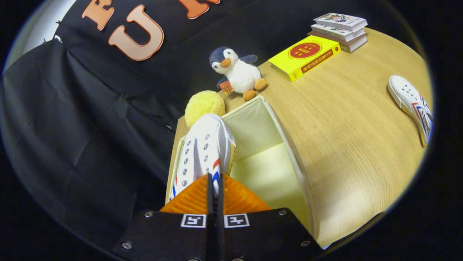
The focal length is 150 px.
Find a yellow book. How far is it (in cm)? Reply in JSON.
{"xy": [305, 57], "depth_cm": 42.2}
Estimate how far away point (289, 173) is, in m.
0.245
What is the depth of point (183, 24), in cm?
59.8
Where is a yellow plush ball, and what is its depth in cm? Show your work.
Position in the image: (204, 106)
Opposite edges: (184, 113), (223, 98)
Size in pixels = sqrt((223 - 184)^2 + (113 - 98)^2) = 42 px
Physical size: about 15.0 cm
Distance = focal length * physical size / size in pixels = 150 * 15.0 / 42 = 53.6 cm
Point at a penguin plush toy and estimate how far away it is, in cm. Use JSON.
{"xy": [237, 71], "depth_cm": 48.4}
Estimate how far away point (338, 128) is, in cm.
23.8
